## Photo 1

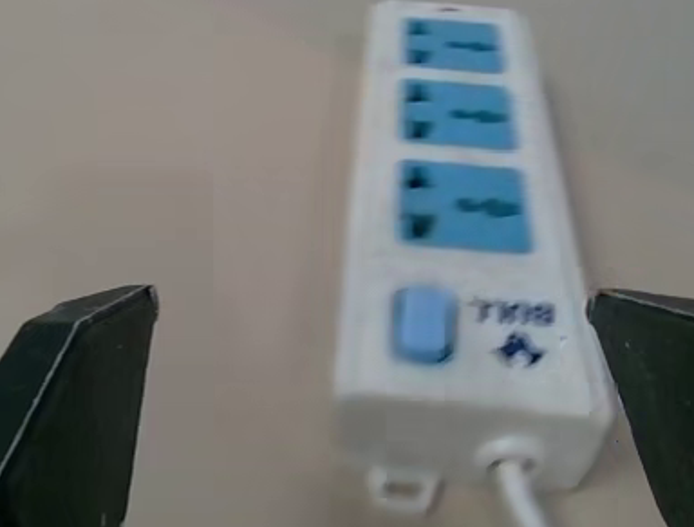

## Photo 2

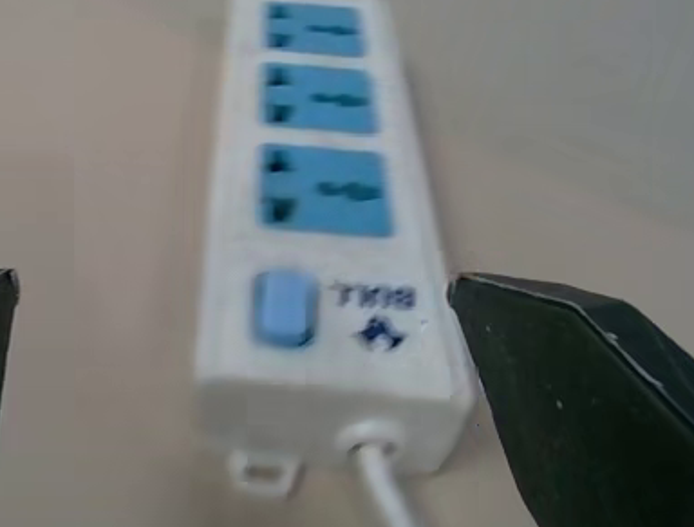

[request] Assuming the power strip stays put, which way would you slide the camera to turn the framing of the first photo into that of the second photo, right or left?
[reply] right
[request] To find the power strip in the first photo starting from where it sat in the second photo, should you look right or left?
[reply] right
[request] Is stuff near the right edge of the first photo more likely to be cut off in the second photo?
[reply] no
